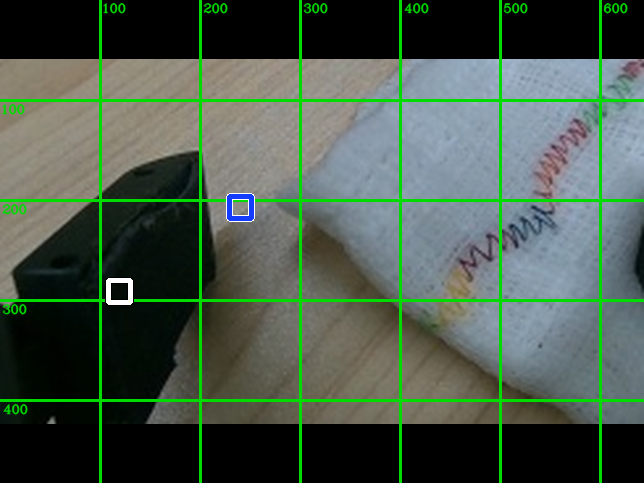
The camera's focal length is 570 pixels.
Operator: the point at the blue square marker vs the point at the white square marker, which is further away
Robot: the point at the blue square marker
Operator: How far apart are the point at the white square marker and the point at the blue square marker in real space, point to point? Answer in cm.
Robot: around 4.3 centimetres
